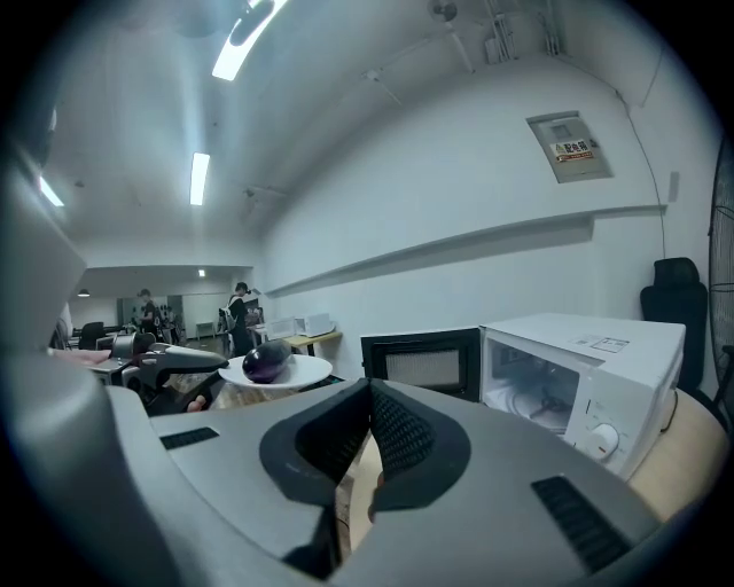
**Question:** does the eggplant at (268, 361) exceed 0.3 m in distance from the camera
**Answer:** No.

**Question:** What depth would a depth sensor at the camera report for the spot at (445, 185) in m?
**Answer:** Roughly 1.097 m.

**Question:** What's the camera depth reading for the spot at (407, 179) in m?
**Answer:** Roughly 1.286 m.

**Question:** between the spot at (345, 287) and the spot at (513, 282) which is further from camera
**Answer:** The spot at (345, 287).

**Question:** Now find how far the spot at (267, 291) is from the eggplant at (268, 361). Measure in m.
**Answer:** Roughly 3.951 m.

